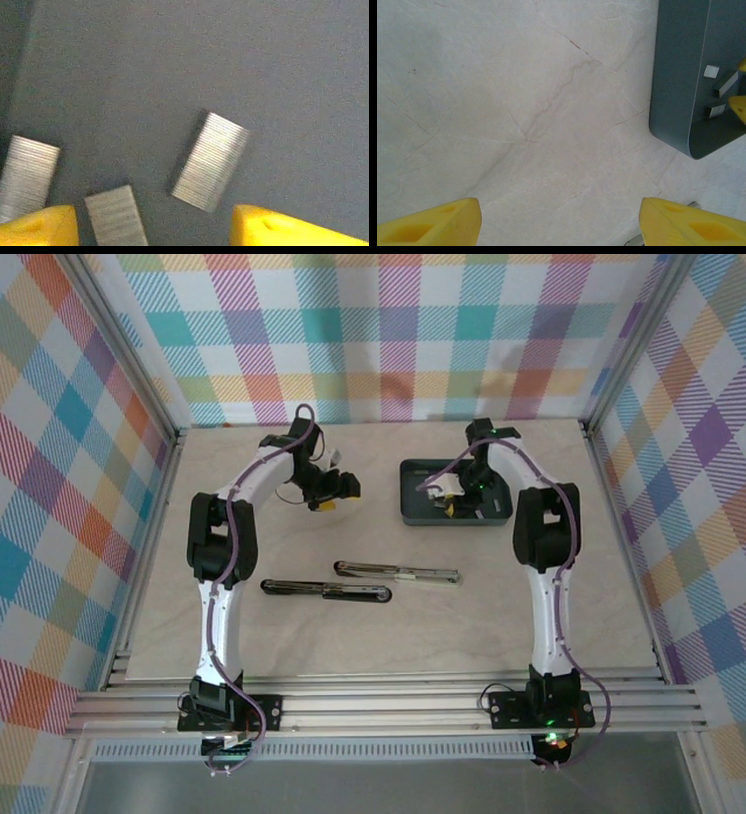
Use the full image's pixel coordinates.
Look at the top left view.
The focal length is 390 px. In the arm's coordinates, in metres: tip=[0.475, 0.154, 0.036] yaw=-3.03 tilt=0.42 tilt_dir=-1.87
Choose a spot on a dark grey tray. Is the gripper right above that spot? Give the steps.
Dark grey tray: pixel (311, 20)
Spot straight below the gripper: (142, 201)
Error right in the picture ≈ 0.050 m
Error up in the picture ≈ 0.051 m
Picture right, in the arm's axes = (cos(yaw), sin(yaw)) = (cos(-3.03), sin(-3.03)) = (-0.994, -0.111)
Picture up, in the arm's axes = (-sin(yaw), cos(yaw)) = (0.111, -0.994)
Move = error right × picture right + error up × picture up = 0.050 × (-0.994, -0.111) + 0.051 × (0.111, -0.994) = (-0.044, -0.056) m
Target = tip + move = (0.475, 0.154) + (-0.044, -0.056) = (0.431, 0.098) m
Distance to move = √((-0.044)² + (-0.056)²) = 0.071 m
Lined up (within 0.02 m)? 0.071 ≥ 0.02, so no
